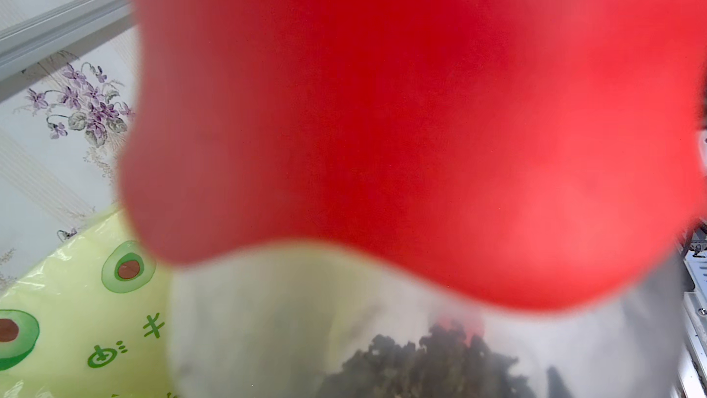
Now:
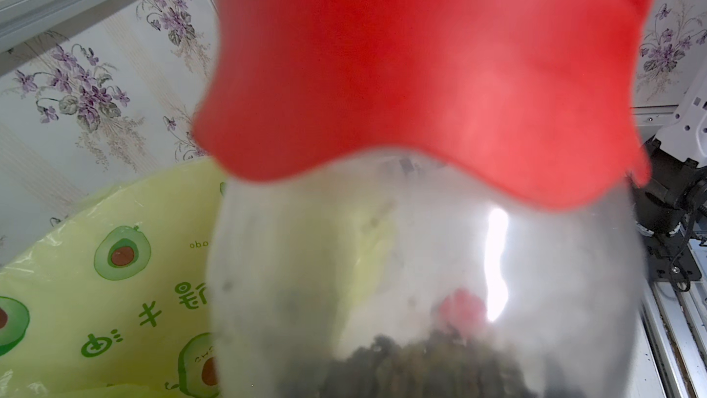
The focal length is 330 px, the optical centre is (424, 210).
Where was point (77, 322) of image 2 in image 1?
[84, 334]
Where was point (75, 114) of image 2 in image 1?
[83, 129]
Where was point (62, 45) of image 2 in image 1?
[72, 63]
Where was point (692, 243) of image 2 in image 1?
[686, 254]
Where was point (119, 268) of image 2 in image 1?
[125, 281]
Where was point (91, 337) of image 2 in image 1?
[97, 348]
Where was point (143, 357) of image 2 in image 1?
[146, 368]
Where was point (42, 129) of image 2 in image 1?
[51, 145]
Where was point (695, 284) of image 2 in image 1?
[688, 294]
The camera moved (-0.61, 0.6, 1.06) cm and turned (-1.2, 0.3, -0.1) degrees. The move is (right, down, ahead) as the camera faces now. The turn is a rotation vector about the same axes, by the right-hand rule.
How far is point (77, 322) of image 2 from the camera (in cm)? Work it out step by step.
In image 1: (84, 334)
Lens distortion: small, but non-square pixels can throw off triangulation
Depth by eye: about 25.7 cm
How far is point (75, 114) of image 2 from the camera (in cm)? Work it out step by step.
In image 1: (83, 129)
Lens distortion: small
Without the rotation = (83, 129) rotated by (1.2, -0.3, 0.1) degrees = (78, 121)
Shift in y = 121 - 114 = 7 px, too small to triangulate
Depth by eye: about 44.7 cm
